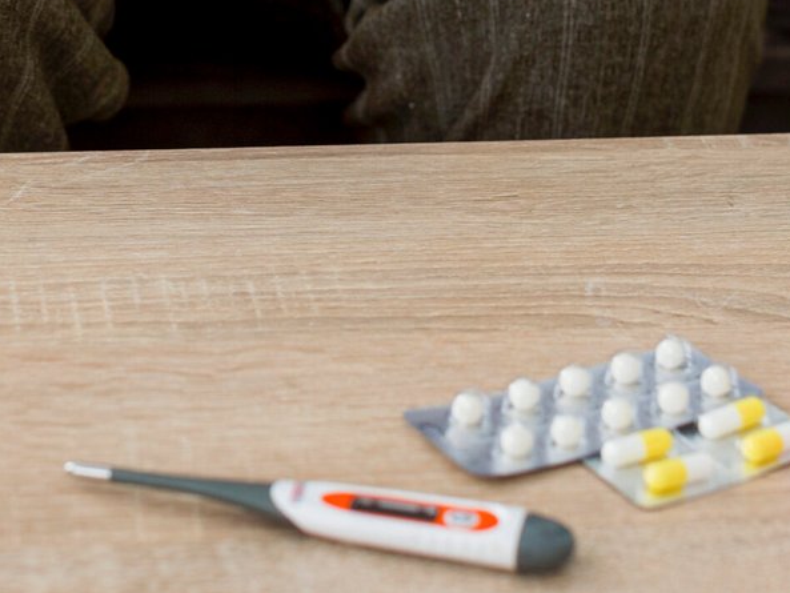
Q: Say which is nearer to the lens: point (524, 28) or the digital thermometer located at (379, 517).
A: the digital thermometer located at (379, 517)
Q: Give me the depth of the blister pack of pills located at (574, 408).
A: around 80.5 centimeters
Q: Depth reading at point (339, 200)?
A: around 92.0 centimeters
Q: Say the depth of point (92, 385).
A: around 81.6 centimeters
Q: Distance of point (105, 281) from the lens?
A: around 86.6 centimeters
